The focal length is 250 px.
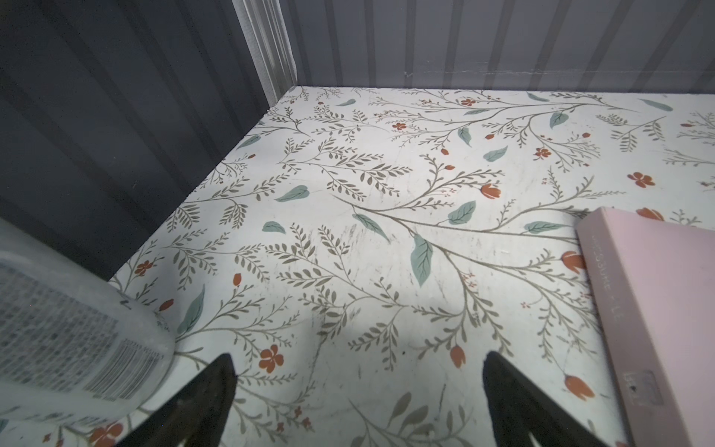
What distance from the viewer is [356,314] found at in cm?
16.0

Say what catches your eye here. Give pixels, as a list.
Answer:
- silver can (57,328)

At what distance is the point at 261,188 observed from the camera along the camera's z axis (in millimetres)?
248

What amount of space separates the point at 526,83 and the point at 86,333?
47.7 centimetres

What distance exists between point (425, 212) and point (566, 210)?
105 millimetres

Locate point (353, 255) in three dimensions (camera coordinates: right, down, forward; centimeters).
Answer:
(-0.3, 2.2, 18.8)

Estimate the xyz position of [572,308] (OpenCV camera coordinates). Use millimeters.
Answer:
(127, 47, 147)

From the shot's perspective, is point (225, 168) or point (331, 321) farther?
point (225, 168)

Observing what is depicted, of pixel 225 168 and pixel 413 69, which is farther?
pixel 413 69

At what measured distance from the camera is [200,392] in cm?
7.4

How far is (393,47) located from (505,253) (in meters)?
0.32

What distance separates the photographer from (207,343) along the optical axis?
15.9cm

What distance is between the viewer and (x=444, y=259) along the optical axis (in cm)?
17.7

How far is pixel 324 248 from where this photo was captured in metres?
0.20

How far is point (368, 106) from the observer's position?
32.5 centimetres

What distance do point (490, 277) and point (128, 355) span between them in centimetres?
20.9

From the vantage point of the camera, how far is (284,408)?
0.13 meters

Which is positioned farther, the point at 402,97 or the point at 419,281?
the point at 402,97
